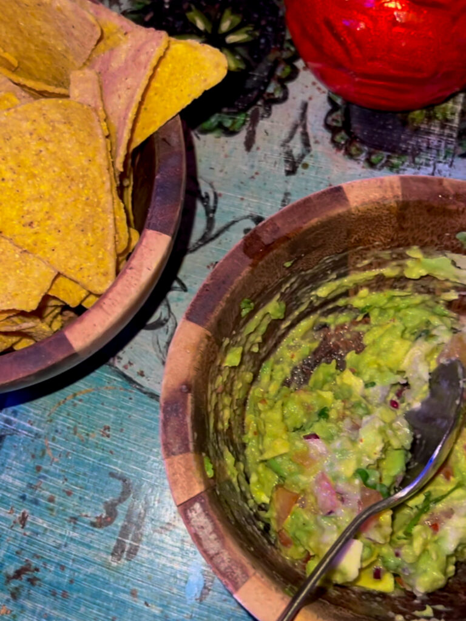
(1) Depth of pixel column 284, row 337 from the viewer (m)? Leave out the unit.
Solution: 0.337
(2) What depth would a depth sensor at the camera report for pixel column 109, row 392 (m)? Leave out the unit.
Solution: 0.348
(3) Along the viewing direction, how far away is the diced tomato at pixel column 283, row 503 (m)? Leave out the unit.
Solution: 0.314
